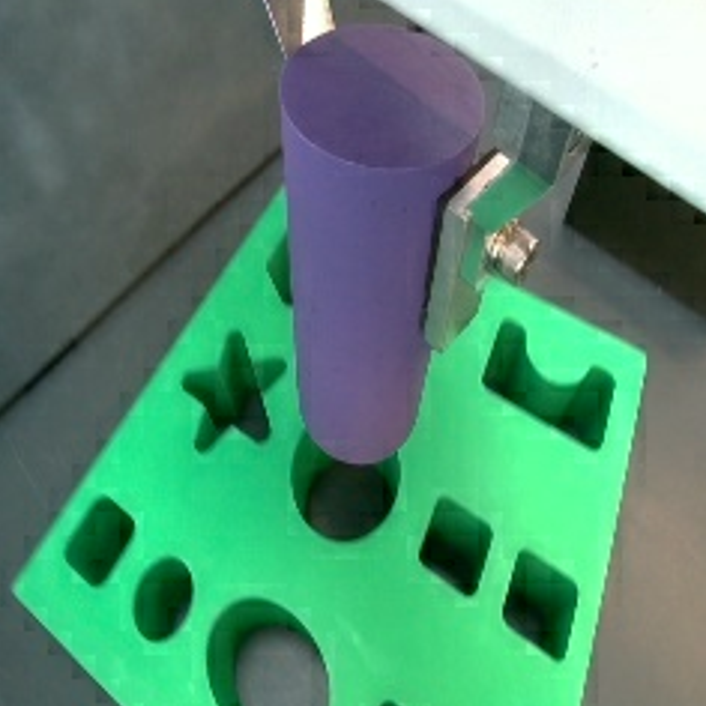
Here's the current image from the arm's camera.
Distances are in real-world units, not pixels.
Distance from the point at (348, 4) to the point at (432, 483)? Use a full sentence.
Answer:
distance from the point at (432, 483) to the point at (348, 4) is roughly 355 mm
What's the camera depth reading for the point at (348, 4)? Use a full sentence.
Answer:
The distance from the camera to the point at (348, 4) is 427 mm.
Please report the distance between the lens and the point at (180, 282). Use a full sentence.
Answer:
Relative to the camera, the point at (180, 282) sits at a depth of 344 mm.
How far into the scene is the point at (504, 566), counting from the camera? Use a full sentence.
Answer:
In camera coordinates, the point at (504, 566) has a depth of 206 mm.
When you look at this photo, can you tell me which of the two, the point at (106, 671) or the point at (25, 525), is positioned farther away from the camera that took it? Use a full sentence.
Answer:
Of the two, the point at (106, 671) and the point at (25, 525), the farther is the point at (25, 525).
